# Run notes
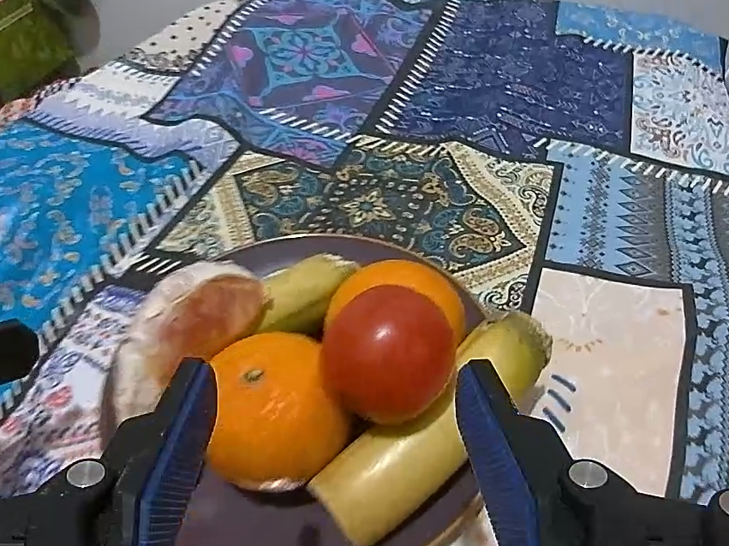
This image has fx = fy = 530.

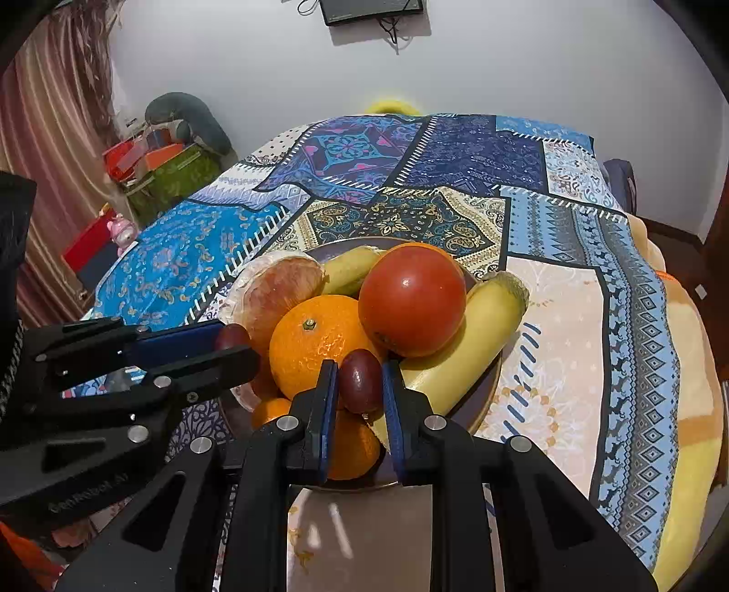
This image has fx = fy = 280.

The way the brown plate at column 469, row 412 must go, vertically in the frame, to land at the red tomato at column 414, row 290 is up.
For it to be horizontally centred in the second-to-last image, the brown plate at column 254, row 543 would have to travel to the right.
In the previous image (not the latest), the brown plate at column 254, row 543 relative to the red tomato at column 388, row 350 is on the left.
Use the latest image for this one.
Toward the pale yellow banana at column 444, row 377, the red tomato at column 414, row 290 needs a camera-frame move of 2 centimetres to the right, 4 centimetres down and 2 centimetres forward.
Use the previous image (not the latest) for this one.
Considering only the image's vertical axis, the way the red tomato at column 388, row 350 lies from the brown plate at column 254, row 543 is up.
